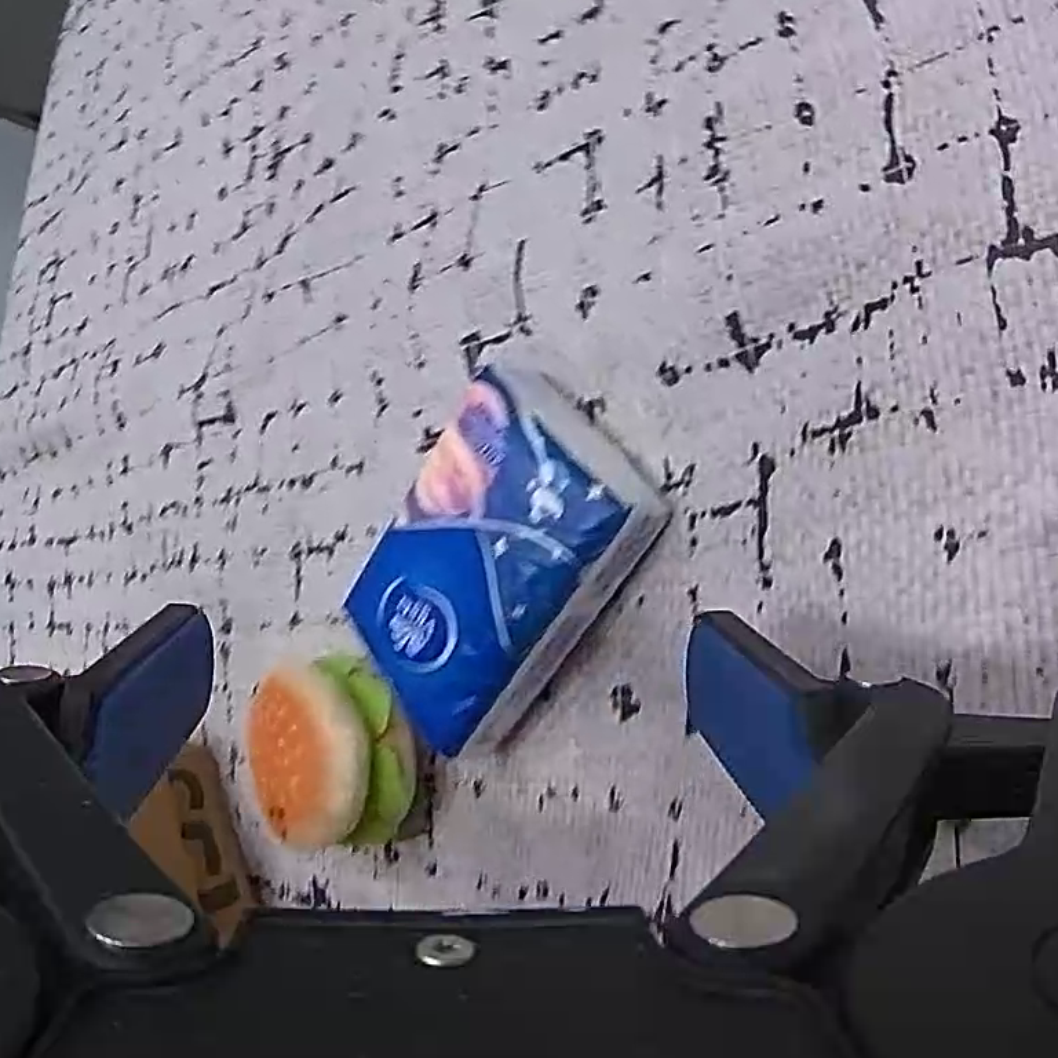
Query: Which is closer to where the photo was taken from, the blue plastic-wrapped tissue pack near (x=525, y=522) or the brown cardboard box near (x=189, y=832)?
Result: The blue plastic-wrapped tissue pack is closest.
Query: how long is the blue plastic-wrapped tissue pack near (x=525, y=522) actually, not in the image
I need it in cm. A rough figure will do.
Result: 7 centimeters or so.
